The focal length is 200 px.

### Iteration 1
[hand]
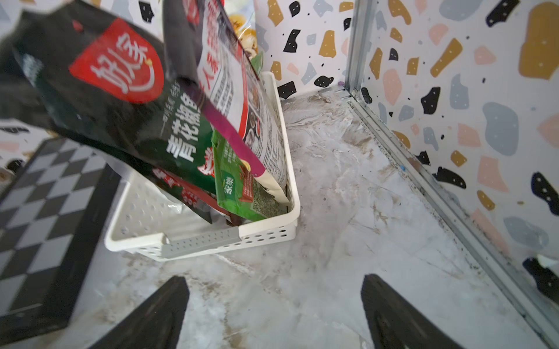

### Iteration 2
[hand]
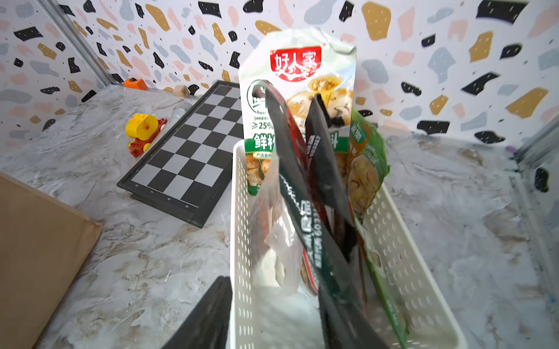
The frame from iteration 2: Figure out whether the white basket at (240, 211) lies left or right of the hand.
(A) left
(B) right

(A) left

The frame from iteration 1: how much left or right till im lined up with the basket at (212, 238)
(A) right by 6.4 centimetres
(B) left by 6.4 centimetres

(B) left by 6.4 centimetres

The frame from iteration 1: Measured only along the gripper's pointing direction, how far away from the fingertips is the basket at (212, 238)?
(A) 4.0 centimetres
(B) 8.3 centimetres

(B) 8.3 centimetres

